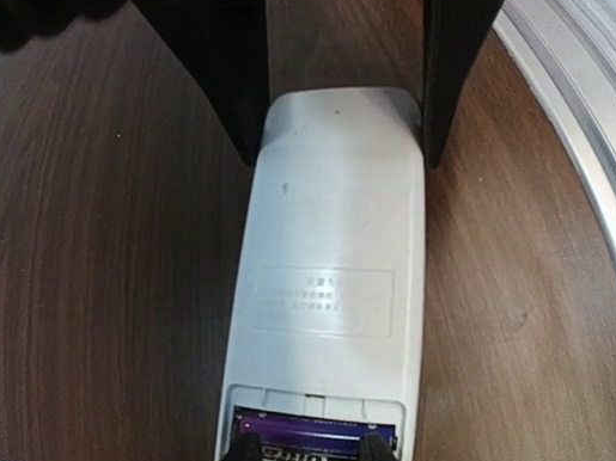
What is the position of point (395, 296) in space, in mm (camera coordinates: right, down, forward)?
(23, 17, 102)

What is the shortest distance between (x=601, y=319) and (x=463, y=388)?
0.05 meters

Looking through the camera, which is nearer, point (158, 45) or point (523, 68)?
point (523, 68)

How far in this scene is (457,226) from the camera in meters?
0.13

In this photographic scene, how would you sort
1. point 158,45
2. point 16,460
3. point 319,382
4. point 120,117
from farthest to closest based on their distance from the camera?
point 158,45 → point 120,117 → point 16,460 → point 319,382

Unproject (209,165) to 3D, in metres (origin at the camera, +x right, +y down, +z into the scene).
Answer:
(-0.041, -0.027, 0.164)

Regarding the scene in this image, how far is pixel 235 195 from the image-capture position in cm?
15.4

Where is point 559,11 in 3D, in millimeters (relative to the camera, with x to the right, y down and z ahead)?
(132, -116, 163)

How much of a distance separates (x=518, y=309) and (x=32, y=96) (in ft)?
1.07

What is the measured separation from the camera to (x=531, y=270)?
0.12 m

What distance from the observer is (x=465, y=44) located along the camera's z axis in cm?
8.6

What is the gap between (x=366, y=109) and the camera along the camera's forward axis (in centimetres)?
12.5

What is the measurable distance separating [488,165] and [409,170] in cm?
4.3

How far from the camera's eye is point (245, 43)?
0.374 ft

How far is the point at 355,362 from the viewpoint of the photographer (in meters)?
0.10

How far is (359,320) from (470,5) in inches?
3.25

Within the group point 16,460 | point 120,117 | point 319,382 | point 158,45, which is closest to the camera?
point 319,382

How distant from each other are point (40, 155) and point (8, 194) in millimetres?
31

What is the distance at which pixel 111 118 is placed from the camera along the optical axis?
7.79 inches

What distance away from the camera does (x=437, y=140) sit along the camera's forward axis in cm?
11.1

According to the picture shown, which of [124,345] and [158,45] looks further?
[158,45]

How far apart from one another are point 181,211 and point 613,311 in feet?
0.54

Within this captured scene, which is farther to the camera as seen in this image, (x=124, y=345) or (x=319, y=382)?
(x=124, y=345)
